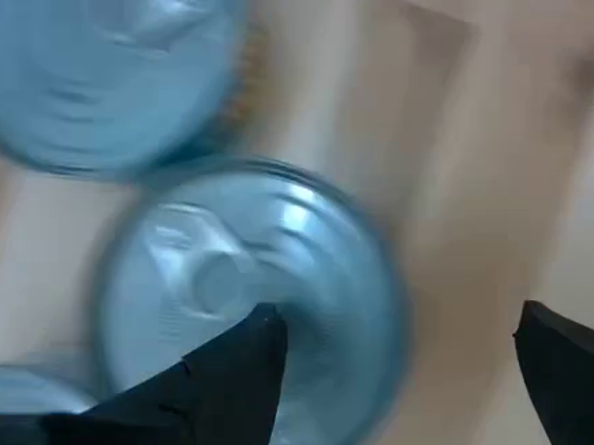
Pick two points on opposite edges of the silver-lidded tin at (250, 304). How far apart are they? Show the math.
Actual size ≈ 8.7 cm
Edges: (122, 225), (395, 395)
Apparent size = √((395 − 122)² + (395 − 225)²) = 322 px
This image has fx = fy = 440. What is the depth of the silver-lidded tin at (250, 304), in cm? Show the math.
Distance from the camera = focal length × actual size / apparent size = 440 × 8.7 / 322 = 11.9 cm
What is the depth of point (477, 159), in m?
0.140
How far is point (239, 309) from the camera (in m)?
0.116
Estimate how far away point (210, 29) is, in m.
0.114
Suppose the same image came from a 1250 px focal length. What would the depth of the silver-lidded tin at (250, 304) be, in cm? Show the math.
Distance from the camera = focal length × actual size / apparent size = 1250 × 8.7 / 322 = 33.8 cm
